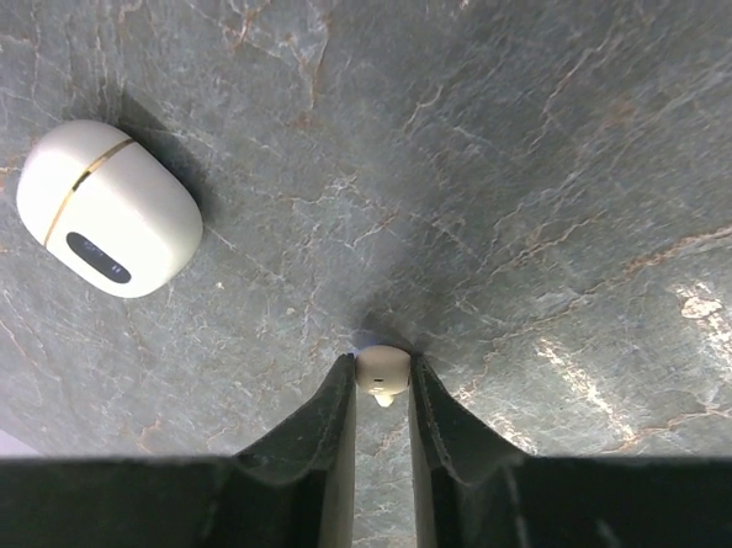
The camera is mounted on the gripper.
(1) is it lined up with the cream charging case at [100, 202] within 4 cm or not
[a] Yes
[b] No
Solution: b
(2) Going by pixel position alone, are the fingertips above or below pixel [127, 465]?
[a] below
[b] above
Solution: b
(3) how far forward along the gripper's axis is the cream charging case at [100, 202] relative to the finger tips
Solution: 0.4 in.
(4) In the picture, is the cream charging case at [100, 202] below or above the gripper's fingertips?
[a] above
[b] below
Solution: a
